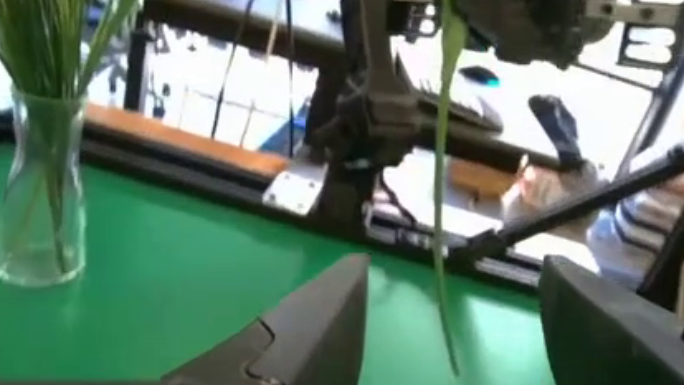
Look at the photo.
Q1. What's the camera depth reading for the spot at pixel x=635, y=276? Use centimetres.
A1. Approximately 60.1 cm.

Q2. Compute the depth of the spot at pixel x=377, y=225 in camera coordinates. Use centimetres.
A2. Approximately 59.9 cm.

Q3. What's the range from the camera to the spot at pixel x=106, y=146? Use centimetres.
A3. Approximately 62.7 cm.

Q4. Which is farther from the spot the photo was taken from, the spot at pixel x=628, y=174 or the spot at pixel x=384, y=351?
A4. The spot at pixel x=628, y=174.

